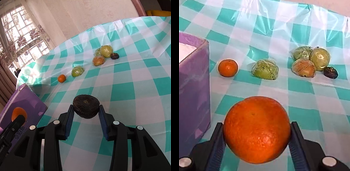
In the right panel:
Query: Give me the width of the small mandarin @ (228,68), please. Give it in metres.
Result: Roughly 0.043m.
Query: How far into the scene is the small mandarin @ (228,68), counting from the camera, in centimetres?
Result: Roughly 36.5cm.
